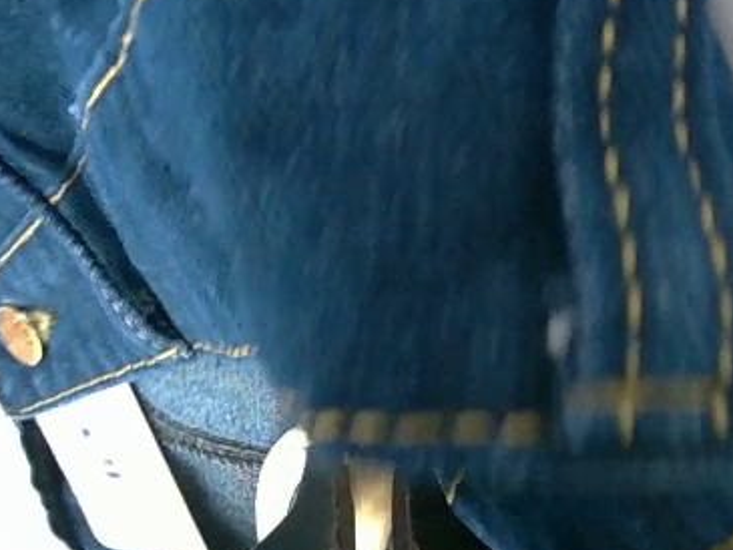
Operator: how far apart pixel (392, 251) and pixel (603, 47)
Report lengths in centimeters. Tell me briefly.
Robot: Best guess: 3 cm.
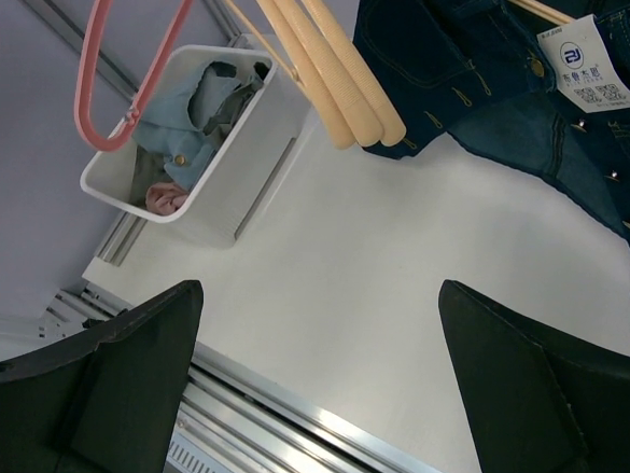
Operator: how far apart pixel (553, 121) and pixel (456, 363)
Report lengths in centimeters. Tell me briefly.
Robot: Best guess: 42 cm.
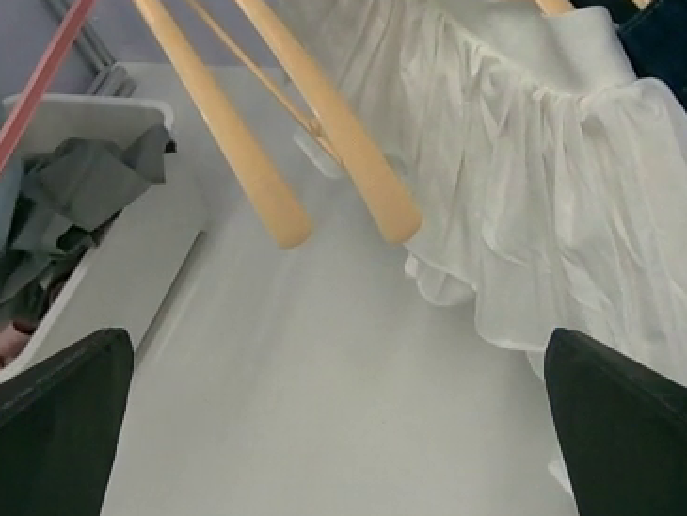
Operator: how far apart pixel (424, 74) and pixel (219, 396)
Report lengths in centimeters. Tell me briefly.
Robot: Best guess: 44 cm.
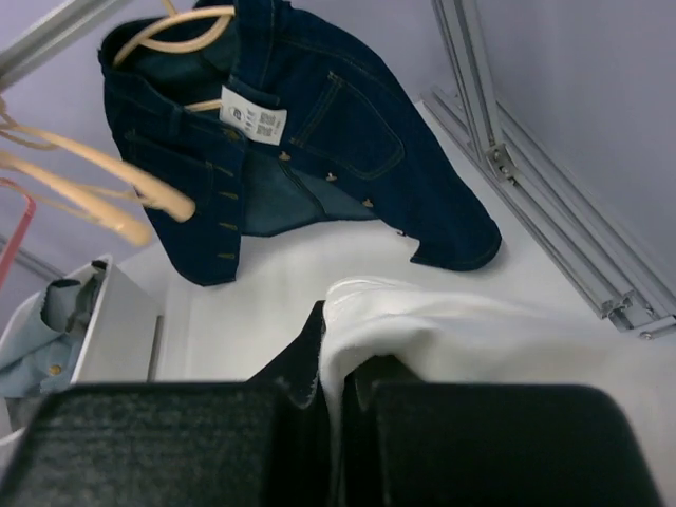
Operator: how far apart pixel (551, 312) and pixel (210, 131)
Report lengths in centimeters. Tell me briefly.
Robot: Best guess: 51 cm.
